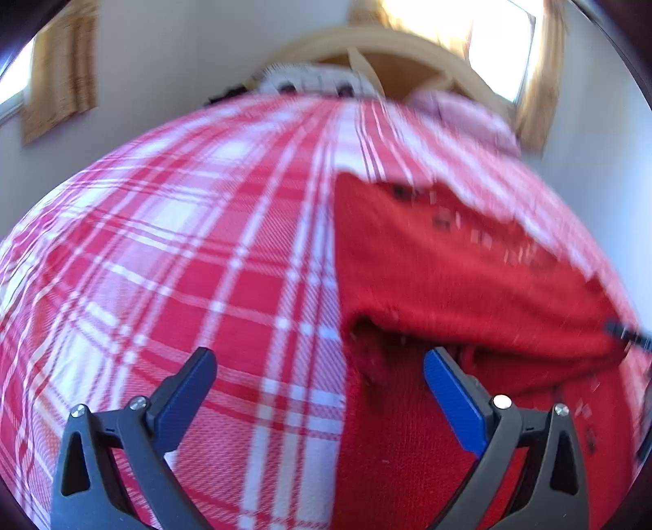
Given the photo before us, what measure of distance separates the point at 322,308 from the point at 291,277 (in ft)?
0.10

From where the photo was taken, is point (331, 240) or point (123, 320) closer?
point (123, 320)

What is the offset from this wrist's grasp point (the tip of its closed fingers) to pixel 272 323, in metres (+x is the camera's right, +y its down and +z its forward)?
(-0.026, -0.009, 0.008)

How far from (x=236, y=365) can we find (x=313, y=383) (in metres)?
0.04

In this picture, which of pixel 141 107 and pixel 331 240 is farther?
pixel 141 107

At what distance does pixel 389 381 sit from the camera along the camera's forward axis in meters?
0.12

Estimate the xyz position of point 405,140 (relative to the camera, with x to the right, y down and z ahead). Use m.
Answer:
(0.200, -0.320, 0.487)

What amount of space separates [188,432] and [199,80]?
2.07 meters

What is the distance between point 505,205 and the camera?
0.33 m

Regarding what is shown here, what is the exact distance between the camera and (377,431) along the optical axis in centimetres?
9.9

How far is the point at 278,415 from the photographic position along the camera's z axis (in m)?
0.10

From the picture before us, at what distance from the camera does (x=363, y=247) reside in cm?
16.2

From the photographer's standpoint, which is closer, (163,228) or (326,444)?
(326,444)

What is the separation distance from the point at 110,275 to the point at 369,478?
211mm

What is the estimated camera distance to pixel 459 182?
13.50 inches

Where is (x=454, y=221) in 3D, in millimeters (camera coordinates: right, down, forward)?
(147, -62, 235)

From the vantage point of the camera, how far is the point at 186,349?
119 mm

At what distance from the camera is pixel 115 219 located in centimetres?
18.5

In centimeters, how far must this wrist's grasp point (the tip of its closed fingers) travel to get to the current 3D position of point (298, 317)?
2.1

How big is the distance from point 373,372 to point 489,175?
0.57 m

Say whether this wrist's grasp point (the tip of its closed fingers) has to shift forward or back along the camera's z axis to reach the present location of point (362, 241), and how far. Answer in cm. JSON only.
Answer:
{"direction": "forward", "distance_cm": 3.6}

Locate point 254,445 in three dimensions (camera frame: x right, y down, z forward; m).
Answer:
(-0.029, 0.076, 0.093)

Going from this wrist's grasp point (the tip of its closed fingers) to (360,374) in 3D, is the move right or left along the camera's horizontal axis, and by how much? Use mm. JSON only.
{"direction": "right", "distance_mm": 21}

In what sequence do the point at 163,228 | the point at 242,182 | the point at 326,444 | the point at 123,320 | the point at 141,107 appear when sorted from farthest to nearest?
1. the point at 141,107
2. the point at 242,182
3. the point at 163,228
4. the point at 123,320
5. the point at 326,444

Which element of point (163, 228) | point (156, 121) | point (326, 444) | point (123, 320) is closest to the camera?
point (326, 444)

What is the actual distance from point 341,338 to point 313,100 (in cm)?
95.3

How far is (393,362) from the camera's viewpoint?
12.1cm
